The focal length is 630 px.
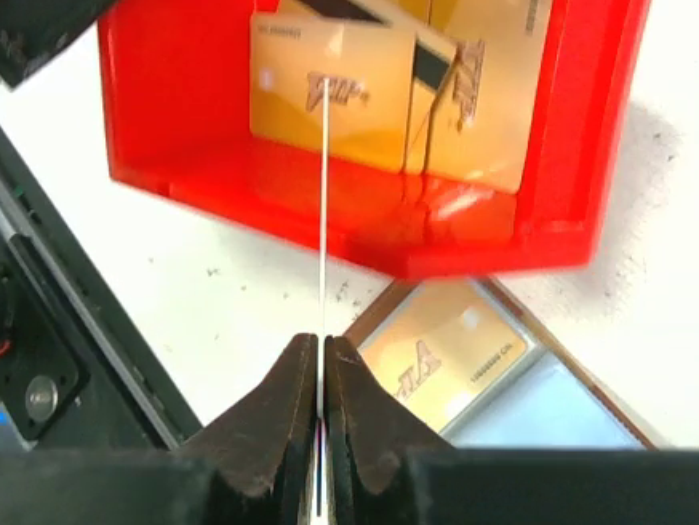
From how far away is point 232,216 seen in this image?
0.21 m

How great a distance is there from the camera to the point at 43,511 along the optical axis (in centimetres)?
3.1

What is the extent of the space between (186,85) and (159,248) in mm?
164

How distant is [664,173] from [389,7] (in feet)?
0.46

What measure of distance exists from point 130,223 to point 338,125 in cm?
20.8

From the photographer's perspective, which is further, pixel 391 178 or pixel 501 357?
pixel 501 357

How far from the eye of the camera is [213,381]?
0.36m

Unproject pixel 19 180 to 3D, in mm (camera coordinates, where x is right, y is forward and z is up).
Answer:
(-249, 468, 62)

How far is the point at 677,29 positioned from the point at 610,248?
0.334 ft

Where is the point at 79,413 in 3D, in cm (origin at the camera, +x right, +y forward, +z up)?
(-17.8, 40.6, -9.9)

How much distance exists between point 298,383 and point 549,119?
10.3cm

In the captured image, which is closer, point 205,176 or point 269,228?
point 269,228

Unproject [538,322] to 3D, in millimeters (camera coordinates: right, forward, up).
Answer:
(87, 292, -28)

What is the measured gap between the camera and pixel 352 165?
253mm

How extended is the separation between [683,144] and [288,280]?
0.20 meters

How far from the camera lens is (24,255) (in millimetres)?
451

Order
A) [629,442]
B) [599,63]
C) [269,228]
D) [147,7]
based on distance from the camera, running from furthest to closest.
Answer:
[629,442] > [147,7] > [269,228] > [599,63]

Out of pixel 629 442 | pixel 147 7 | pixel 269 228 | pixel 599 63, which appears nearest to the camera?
pixel 599 63

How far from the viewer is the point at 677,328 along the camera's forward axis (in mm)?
266

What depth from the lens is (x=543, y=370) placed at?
11.06 inches

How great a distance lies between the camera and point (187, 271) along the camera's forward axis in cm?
38.4

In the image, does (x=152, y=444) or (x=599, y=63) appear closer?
(x=599, y=63)

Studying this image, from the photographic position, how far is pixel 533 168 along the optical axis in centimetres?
17.4
